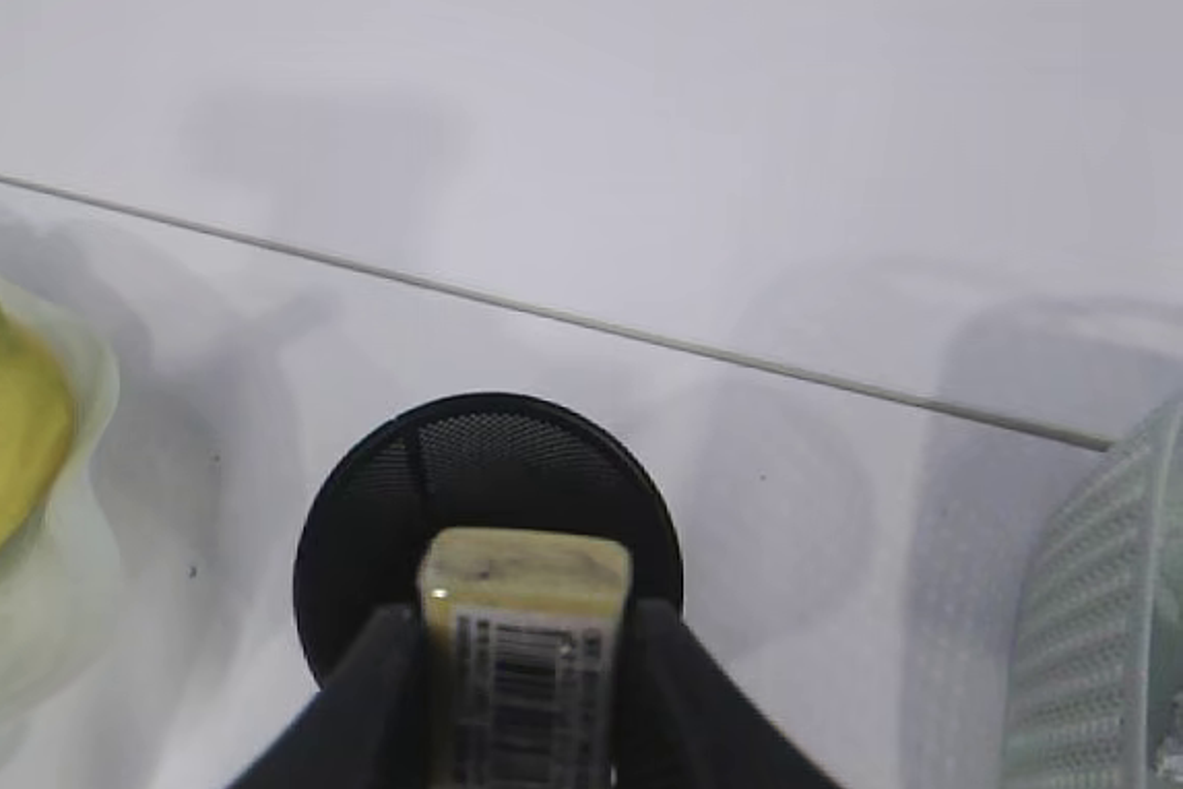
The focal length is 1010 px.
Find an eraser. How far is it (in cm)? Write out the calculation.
Position in the image: (523, 670)
Edge pixels: (432, 665), (611, 683)
Apparent size = √((611 - 432)² + (683 - 665)²) = 180 px
Actual size ≈ 1.9 cm
Depth = focal length × actual size / apparent size = 1010 × 1.9 / 180 = 10.7 cm
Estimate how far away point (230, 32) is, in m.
0.394
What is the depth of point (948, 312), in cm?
35.7
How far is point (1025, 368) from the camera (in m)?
0.351
